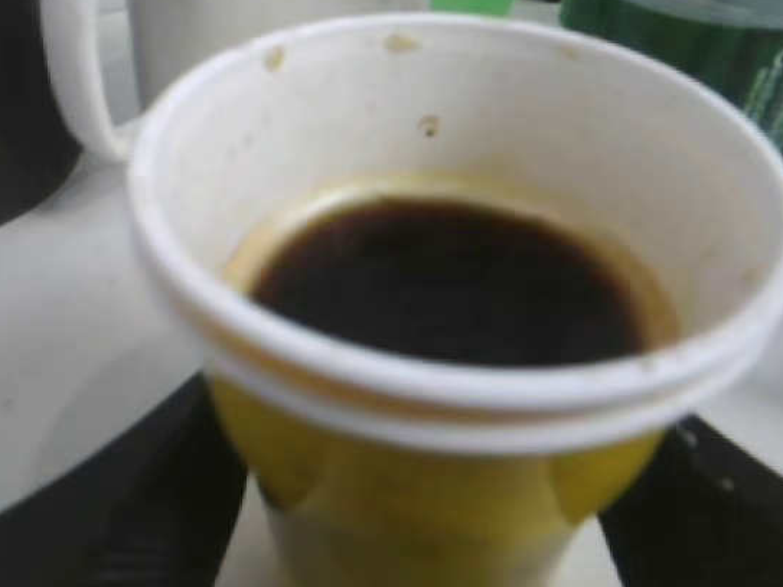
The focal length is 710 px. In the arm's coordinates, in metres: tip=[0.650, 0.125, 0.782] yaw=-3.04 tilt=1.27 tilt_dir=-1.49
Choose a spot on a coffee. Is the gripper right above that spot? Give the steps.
Coffee: at (443, 283)
Going straight down, the gripper lands at: (415, 429)
Offset right in the image ≈ 0.001 m
Offset up in the image ≈ 0.002 m
Image right, in the arm's axes = (cos(yaw), sin(yaw)) = (cos(-3.04), sin(-3.04)) = (-0.995, -0.101)
Image up, in the arm's axes = (-sin(yaw), cos(yaw)) = (0.101, -0.995)
Move = offset right × image right + offset up × image up = 0.001 × (-0.995, -0.101) + 0.002 × (0.101, -0.995) = (-0.001, -0.002) m
Goal = tip + move = (0.650, 0.125) + (-0.001, -0.002) = (0.649, 0.123) m
Length of the move = √((-0.001)² + (-0.002)²) = 0.002 m
Lined up (within 0.02 m)? 0.002 < 0.02, so yes
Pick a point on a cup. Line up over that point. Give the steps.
Cup: at (428, 478)
Going straight down, the gripper lands at: (415, 429)
Offset right in the image ≈ -0.003 m
Offset up in the image ≈ -0.037 m
Image right, in the arm's axes = (cos(yaw), sin(yaw)) = (cos(-3.04), sin(-3.04)) = (-0.995, -0.101)
Image up, in the arm's axes = (-sin(yaw), cos(yaw)) = (0.101, -0.995)
Move = offset right × image right + offset up × image up = -0.003 × (-0.995, -0.101) + (-0.037) × (0.101, -0.995) = (-0.001, 0.037) m
Goal = tip + move = (0.650, 0.125) + (-0.001, 0.037) = (0.649, 0.162) m
Length of the move = √((-0.001)² + 0.037²) = 0.037 m
Lined up before moving (within 0.02 m)? 0.037 ≥ 0.02, so no
